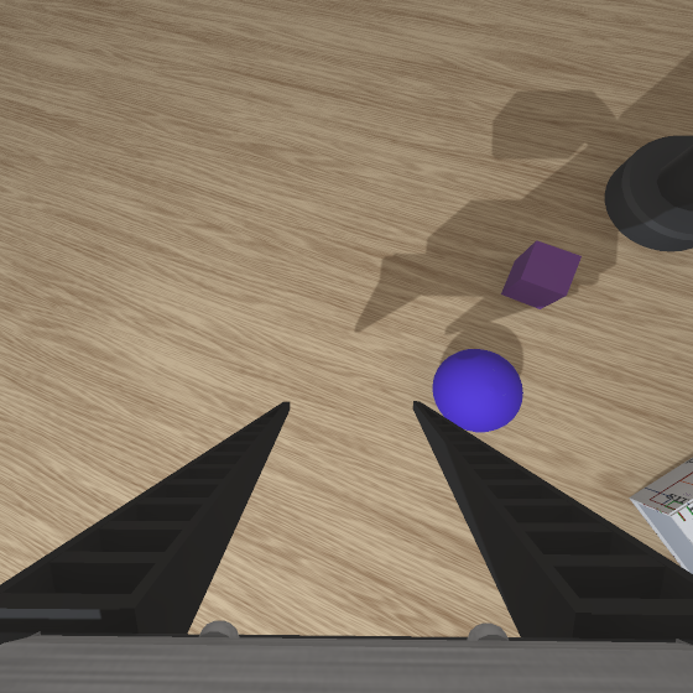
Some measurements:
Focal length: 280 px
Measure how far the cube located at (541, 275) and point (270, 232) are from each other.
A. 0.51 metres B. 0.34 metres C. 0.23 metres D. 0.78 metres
C.
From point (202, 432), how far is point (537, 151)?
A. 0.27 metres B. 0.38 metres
B.
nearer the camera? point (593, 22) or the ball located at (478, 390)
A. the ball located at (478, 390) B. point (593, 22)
A.
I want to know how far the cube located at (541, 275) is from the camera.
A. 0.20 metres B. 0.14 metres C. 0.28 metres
A.
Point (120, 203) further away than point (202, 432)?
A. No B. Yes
B.
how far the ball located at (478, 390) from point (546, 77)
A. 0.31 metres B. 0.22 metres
A.
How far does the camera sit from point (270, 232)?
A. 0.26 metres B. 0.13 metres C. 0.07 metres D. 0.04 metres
A.
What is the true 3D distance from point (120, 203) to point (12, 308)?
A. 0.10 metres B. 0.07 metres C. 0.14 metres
C.
